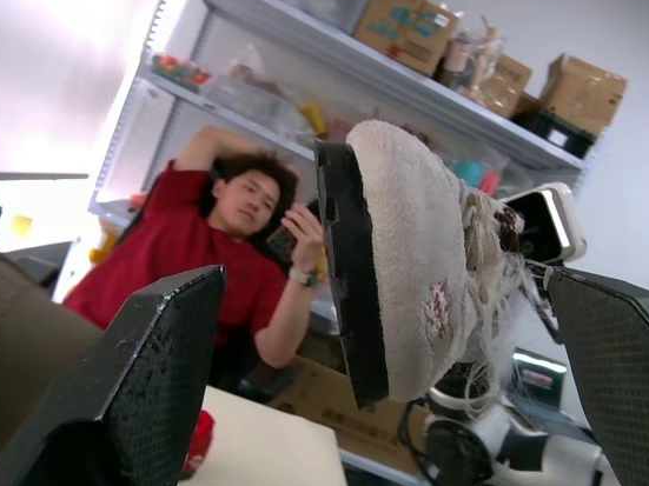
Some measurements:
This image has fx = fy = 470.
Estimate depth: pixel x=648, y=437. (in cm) About 6.9cm
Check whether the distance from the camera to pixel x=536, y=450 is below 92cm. Yes
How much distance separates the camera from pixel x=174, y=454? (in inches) About 3.0in
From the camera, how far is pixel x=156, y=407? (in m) About 0.069m
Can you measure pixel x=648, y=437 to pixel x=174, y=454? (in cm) About 7.4cm
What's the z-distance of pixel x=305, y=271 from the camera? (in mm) About 1019mm
